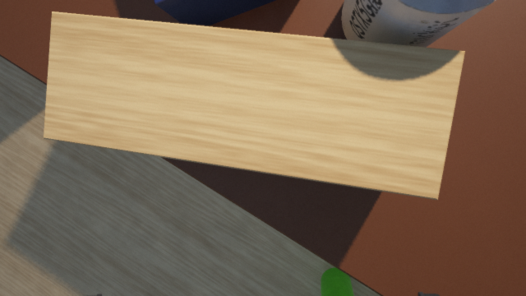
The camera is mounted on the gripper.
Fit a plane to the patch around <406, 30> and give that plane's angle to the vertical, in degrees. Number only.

0

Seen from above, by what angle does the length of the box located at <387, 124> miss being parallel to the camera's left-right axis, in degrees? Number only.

7

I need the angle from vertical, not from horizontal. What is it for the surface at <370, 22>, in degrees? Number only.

0

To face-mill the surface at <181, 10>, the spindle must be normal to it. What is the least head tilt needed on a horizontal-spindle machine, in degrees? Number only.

0

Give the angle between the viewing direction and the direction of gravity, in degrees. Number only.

10

